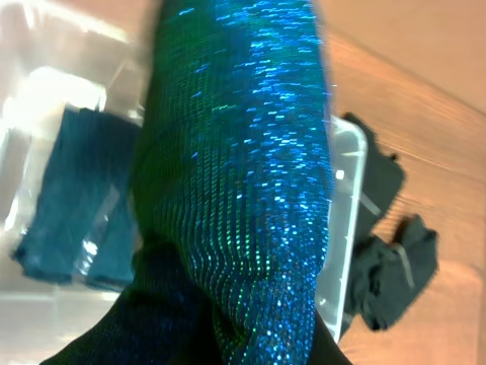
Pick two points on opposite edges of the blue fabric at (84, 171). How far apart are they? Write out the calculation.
Physical size: about 17.9 cm
Opposite edges: (70, 281), (92, 111)
Size in pixels = sqrt((92 - 70)^2 + (281 - 111)^2) = 171 px
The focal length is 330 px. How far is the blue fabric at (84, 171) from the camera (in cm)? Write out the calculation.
Distance from the camera = focal length * physical size / size in pixels = 330 * 17.9 / 171 = 34.5 cm
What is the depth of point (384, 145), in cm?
64.3
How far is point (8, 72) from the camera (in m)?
0.266
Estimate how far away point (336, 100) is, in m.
0.586
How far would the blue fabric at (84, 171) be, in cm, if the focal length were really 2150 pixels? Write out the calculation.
Distance from the camera = focal length * physical size / size in pixels = 2150 * 17.9 / 171 = 225.1 cm
